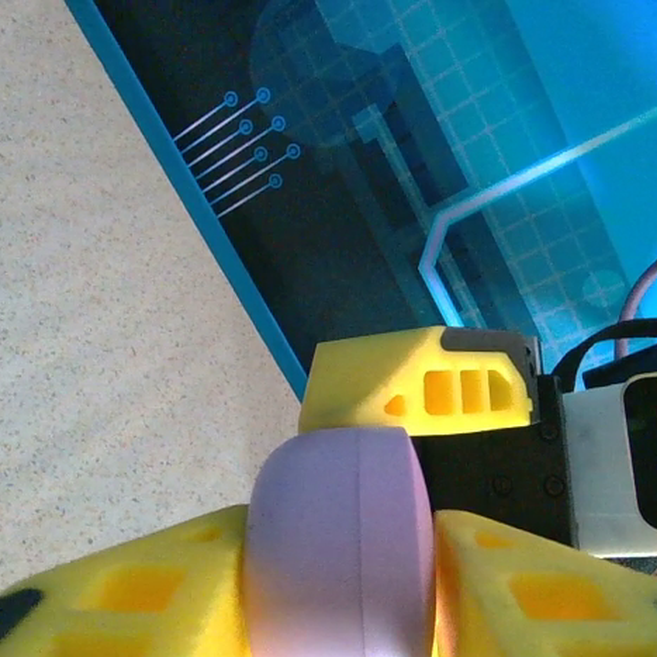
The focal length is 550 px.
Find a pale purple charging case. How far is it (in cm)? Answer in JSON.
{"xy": [338, 552], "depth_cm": 7.4}
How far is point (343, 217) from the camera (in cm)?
67.1
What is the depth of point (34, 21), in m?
0.547
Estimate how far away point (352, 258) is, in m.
0.686
